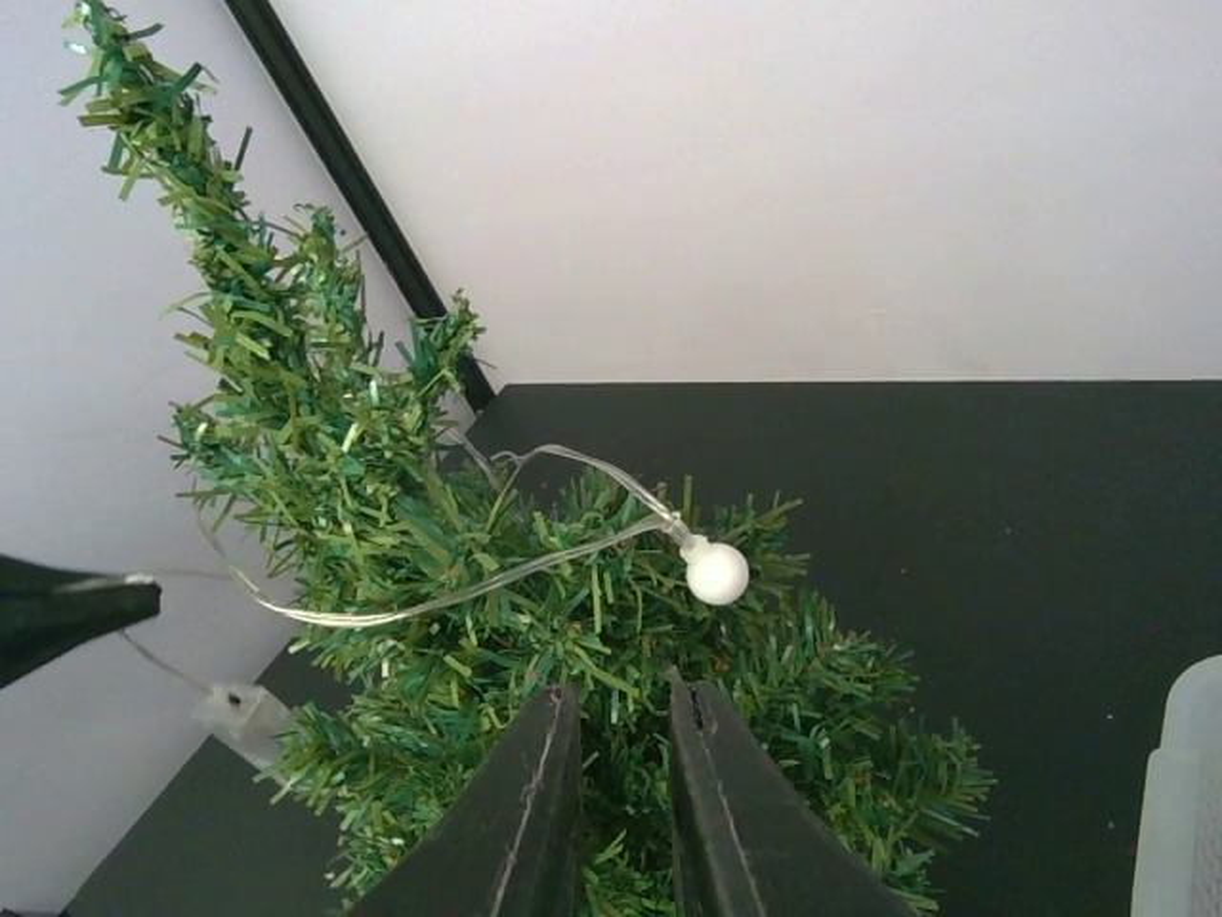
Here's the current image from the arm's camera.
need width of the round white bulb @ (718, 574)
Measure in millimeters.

14 mm.

